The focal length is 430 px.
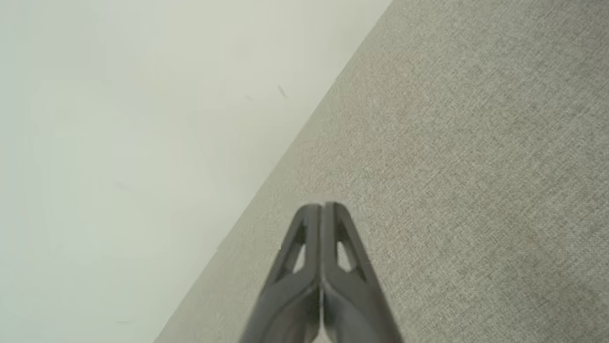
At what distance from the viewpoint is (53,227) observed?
27.93 inches

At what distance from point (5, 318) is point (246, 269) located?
2.061 feet

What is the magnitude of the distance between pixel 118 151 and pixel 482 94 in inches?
21.94

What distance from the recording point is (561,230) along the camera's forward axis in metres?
0.16

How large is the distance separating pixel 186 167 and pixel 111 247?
0.668 ft

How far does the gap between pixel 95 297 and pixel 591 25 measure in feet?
2.73

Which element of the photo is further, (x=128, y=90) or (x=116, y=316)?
(x=116, y=316)

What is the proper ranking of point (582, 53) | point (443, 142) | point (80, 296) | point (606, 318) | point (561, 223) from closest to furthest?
point (606, 318) → point (561, 223) → point (582, 53) → point (443, 142) → point (80, 296)

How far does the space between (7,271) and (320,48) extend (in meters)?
0.64

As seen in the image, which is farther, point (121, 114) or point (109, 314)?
point (109, 314)

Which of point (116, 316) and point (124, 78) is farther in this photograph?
point (116, 316)

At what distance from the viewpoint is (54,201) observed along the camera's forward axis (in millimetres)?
688

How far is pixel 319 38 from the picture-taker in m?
0.60

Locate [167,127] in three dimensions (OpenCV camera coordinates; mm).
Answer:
(-196, -63, 645)

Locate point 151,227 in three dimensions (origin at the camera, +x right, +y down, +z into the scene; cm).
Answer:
(-25.0, 9.3, 72.4)

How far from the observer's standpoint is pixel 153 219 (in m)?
0.72

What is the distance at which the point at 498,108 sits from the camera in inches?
8.96

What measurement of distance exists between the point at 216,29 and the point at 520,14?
0.42 m

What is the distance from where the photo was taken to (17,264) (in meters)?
0.74

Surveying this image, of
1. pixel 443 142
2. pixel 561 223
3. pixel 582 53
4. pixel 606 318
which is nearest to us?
pixel 606 318

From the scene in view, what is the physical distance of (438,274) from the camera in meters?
0.21

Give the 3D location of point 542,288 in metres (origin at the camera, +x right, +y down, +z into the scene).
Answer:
(0.093, 0.045, 0.158)

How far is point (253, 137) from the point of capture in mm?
661
